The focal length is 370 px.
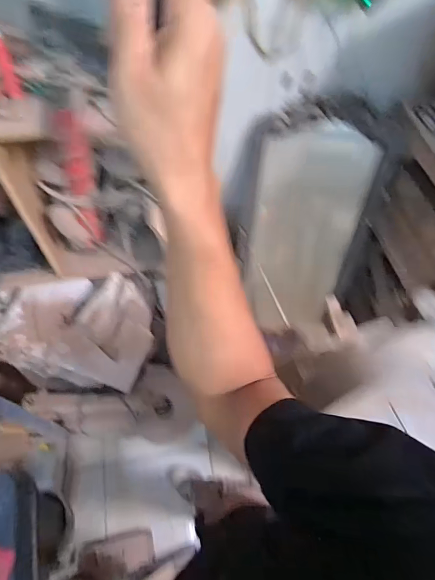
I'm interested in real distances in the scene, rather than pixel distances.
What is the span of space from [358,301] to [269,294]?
36.1 centimetres

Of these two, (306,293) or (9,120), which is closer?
(9,120)

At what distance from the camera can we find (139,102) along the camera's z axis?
216 millimetres

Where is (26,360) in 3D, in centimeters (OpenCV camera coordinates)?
(-56.4, 21.1, 110.6)

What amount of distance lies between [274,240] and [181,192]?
189.6 centimetres

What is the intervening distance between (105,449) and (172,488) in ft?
0.925

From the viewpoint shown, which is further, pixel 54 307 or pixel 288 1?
pixel 54 307

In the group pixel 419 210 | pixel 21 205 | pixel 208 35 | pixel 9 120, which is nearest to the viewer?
pixel 208 35

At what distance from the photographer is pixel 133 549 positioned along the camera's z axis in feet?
3.998

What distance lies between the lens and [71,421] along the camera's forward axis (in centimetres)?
133.7

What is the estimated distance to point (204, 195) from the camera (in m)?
0.264

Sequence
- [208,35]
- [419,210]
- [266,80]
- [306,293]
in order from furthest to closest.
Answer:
[306,293], [419,210], [266,80], [208,35]

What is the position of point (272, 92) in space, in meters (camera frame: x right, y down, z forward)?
(0.150, -0.541, 1.037)

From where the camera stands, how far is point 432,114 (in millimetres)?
1022

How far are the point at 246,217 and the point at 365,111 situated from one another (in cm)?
48.2

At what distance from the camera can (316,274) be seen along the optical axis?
6.666 ft

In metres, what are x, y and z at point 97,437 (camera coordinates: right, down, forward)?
(-0.440, 0.540, 1.359)

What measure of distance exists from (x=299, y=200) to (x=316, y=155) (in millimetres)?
254

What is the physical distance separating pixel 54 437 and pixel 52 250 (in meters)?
0.729

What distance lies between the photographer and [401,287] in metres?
1.319

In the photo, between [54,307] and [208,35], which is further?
[54,307]

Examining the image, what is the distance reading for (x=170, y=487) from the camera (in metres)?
1.333

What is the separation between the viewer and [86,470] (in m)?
1.326
